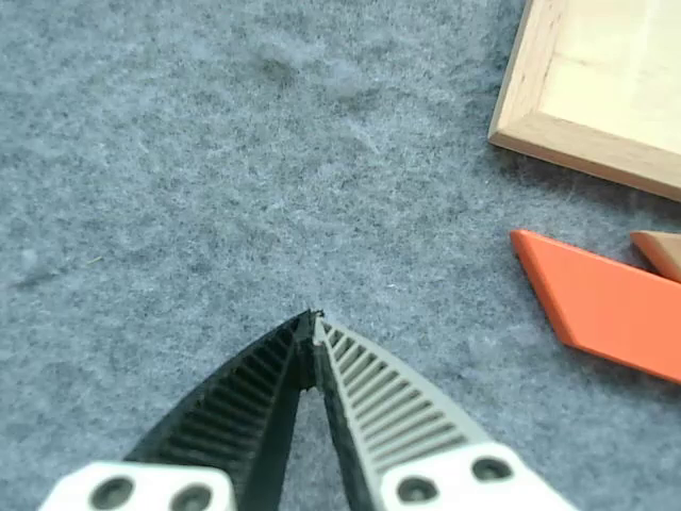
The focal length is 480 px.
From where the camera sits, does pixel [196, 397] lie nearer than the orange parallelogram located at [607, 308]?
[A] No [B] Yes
[B]
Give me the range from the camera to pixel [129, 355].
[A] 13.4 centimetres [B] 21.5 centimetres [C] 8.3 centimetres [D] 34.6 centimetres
[A]
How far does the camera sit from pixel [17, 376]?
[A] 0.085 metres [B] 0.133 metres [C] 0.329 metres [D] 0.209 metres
[B]
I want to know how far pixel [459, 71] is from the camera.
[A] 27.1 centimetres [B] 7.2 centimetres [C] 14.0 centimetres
[C]
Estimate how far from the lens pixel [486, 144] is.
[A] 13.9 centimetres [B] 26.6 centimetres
[A]
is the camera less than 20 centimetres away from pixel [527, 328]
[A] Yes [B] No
[A]
